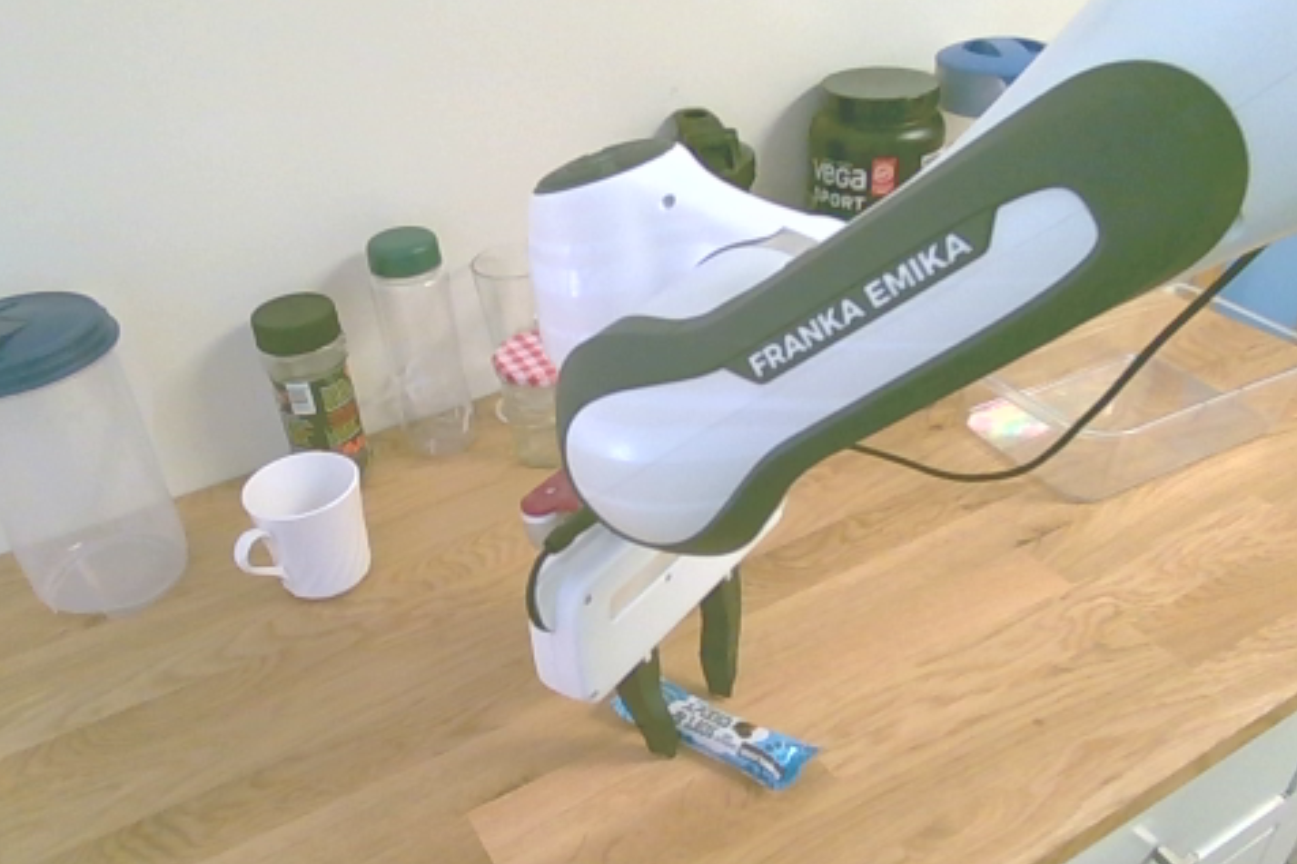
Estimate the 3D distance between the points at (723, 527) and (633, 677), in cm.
22.6
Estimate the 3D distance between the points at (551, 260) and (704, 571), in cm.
20.6
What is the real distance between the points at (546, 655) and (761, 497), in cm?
20.3
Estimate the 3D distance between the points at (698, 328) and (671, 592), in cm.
24.2
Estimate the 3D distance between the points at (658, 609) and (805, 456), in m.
0.227
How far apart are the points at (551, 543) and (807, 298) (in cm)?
22.1
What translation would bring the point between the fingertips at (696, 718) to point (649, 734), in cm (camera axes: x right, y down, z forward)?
-3.0, 0.4, -3.1
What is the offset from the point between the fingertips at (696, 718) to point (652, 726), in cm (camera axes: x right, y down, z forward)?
-2.9, -0.3, -4.2
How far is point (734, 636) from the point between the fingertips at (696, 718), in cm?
5.8
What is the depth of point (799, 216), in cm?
46.0
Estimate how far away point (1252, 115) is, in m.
0.271
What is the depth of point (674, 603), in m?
0.585
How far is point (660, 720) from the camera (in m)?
0.617
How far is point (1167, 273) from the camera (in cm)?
29.5
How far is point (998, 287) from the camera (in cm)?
30.5
